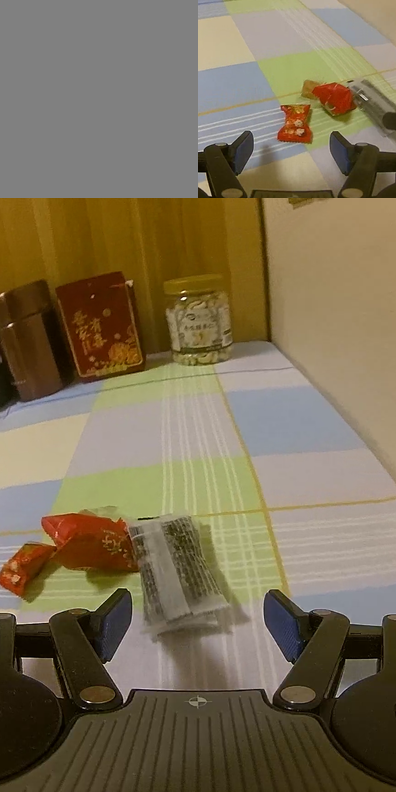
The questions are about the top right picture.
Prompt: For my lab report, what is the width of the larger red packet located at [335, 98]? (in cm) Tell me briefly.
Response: Best guess: 3.5 centimeters.

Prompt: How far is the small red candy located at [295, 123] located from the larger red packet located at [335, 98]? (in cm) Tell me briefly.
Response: Just about 4.9 centimeters.

